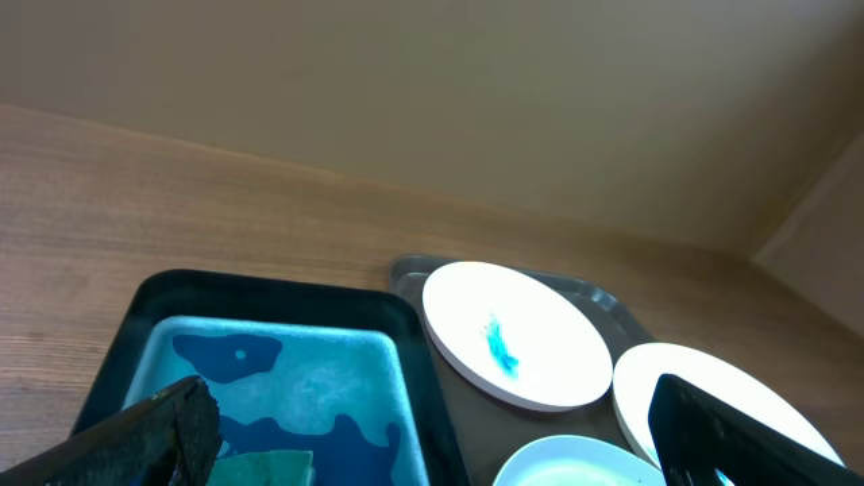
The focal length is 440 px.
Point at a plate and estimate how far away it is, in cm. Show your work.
Location: (517, 339)
Edges: (426, 285), (604, 392)
Size in the image = √((604 − 426)² + (392 − 285)²) = 208 px
Real size ≈ 17.7 cm
Depth = focal length × real size / size in the image = 440 × 17.7 / 208 = 37.4 cm
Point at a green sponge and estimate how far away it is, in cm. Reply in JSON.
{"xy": [280, 467], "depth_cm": 23.9}
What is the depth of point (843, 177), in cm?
80.9
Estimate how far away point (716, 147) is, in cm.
75.5
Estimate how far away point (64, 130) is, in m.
0.47
